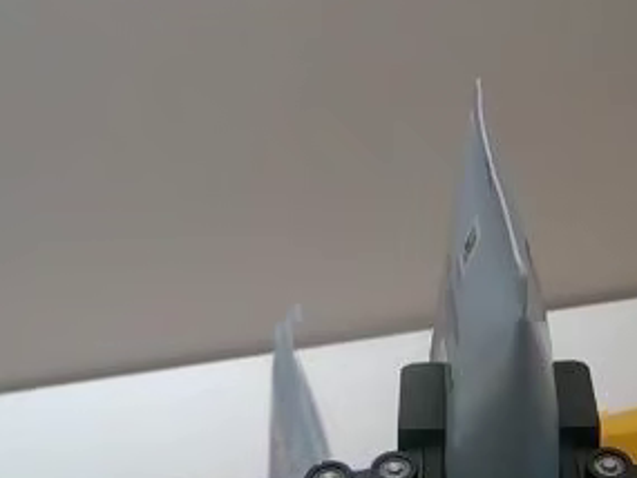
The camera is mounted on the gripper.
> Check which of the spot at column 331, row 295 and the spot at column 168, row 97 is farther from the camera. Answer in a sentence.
Between the spot at column 168, row 97 and the spot at column 331, row 295, the one that lies farther from the camera is the spot at column 331, row 295.
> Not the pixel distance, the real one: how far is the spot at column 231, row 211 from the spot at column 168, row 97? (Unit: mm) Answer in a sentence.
A string stretched from the spot at column 231, row 211 to the spot at column 168, row 97 would measure 80 mm.
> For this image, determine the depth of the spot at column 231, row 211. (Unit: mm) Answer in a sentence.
The spot at column 231, row 211 sits 549 mm from the camera.
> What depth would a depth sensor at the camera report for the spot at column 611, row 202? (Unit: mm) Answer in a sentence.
The distance between the camera and the spot at column 611, row 202 comes out to 584 mm.
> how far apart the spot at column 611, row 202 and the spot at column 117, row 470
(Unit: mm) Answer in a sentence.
The straight-line distance between the spot at column 611, row 202 and the spot at column 117, row 470 is 358 mm.
